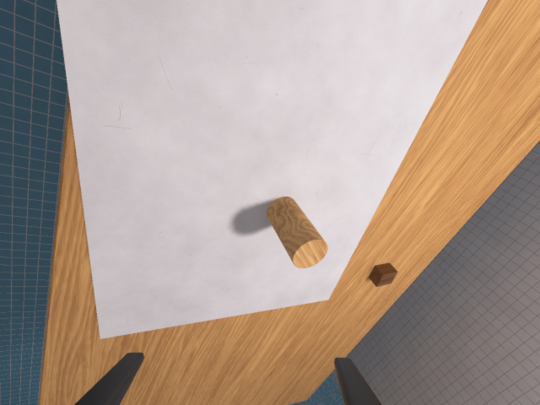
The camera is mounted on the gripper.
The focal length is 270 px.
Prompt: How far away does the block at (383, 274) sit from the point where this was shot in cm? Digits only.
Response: 43.7

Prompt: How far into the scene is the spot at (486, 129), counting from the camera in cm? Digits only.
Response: 35.5

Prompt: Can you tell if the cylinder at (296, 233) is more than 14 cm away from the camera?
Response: Yes.

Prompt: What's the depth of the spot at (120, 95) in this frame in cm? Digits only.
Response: 19.2

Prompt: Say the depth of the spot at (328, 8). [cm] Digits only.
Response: 20.7

